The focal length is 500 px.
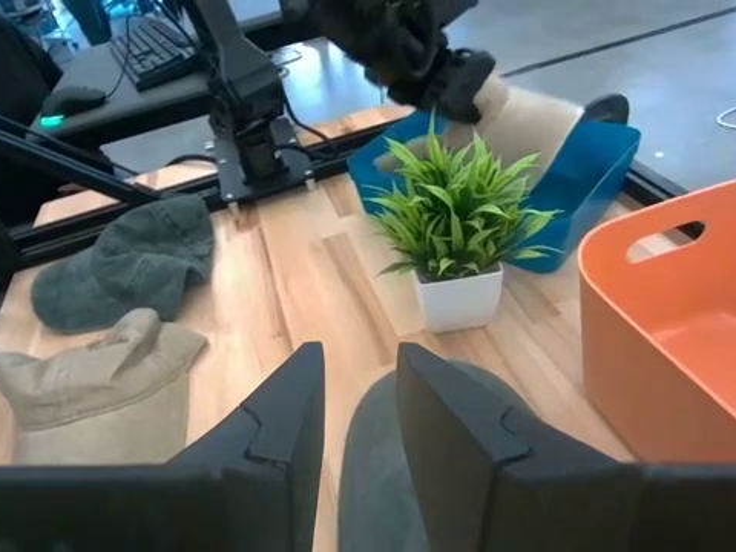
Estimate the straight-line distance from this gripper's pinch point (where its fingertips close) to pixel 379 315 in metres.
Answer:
0.37

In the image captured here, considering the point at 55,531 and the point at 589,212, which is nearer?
the point at 55,531

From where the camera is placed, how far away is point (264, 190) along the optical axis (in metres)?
0.65

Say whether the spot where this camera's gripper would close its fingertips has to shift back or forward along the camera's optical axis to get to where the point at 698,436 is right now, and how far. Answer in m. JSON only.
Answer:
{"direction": "forward", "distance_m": 0.157}

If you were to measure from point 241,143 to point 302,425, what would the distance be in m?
0.61

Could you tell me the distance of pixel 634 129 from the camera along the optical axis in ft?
1.74

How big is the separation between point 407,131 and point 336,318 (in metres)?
0.30

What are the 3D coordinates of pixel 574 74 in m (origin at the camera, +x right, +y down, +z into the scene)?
(1.190, -1.173, 3.014)

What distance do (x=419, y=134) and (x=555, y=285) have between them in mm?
296

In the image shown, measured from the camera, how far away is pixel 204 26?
1.775 feet

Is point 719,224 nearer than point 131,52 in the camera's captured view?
Yes

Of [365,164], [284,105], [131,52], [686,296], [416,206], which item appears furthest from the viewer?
[131,52]

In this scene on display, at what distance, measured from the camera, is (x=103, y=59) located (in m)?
1.04

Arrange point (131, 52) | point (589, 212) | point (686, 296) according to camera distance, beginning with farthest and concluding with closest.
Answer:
point (131, 52) > point (589, 212) > point (686, 296)

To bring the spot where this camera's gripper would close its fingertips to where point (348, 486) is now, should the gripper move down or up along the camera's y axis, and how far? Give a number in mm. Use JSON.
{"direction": "down", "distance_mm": 123}

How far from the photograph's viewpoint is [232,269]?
22.07 inches

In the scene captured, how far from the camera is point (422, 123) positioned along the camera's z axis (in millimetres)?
670

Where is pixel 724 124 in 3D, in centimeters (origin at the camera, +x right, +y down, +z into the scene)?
(157.9, -67.3, 237.0)

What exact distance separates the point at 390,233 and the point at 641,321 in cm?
20.8

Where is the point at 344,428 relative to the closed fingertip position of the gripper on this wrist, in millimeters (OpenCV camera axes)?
(-19, 101, 280)

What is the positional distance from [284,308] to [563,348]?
257mm

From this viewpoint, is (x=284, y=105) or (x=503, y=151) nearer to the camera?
(x=503, y=151)

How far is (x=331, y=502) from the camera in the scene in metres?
0.34

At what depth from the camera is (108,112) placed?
848mm

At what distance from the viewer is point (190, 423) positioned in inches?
16.06

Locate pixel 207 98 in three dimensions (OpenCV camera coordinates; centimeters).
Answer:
(-29.3, -32.4, 88.3)

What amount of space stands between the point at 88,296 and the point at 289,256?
22.5 centimetres
